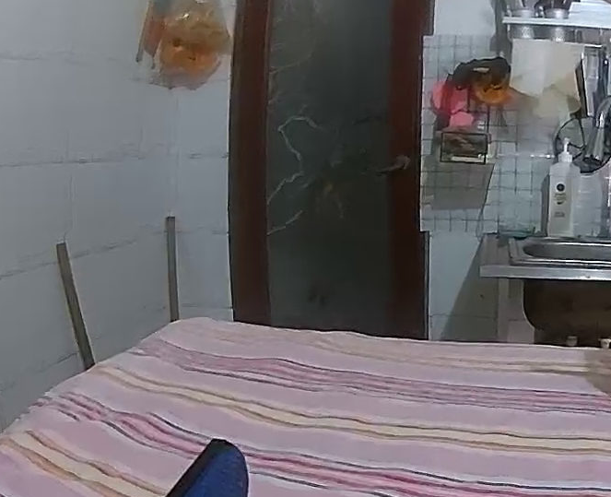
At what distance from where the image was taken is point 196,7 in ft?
5.61

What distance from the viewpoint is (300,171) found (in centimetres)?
182.7

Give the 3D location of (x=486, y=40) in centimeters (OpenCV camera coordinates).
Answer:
(50.4, -62.8, 155.6)

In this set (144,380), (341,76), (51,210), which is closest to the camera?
(144,380)

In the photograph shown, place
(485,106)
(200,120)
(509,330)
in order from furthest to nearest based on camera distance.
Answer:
(200,120) > (485,106) > (509,330)

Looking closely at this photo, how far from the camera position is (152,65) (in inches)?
70.39

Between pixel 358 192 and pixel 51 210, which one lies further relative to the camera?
pixel 358 192

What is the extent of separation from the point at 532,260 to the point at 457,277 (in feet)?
1.81

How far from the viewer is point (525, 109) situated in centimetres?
147.5

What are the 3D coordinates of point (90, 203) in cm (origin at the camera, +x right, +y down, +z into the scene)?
(-63.0, -13.3, 156.5)

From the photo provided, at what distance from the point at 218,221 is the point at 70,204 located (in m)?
0.57

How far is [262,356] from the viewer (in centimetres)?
54.7

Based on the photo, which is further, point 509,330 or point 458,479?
point 509,330

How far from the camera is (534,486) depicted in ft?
0.97

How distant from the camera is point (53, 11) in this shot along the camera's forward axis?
4.333 feet

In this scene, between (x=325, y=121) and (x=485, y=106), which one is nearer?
(x=485, y=106)

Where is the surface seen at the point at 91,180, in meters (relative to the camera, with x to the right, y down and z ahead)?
(-0.628, -0.196, 1.561)

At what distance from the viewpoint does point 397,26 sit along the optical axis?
5.407 ft

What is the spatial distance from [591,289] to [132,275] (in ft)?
4.39

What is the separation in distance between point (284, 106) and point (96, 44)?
64.7 cm

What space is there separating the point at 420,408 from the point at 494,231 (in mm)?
1283

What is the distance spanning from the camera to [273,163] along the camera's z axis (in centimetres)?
185.1

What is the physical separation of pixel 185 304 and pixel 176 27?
93.2 cm
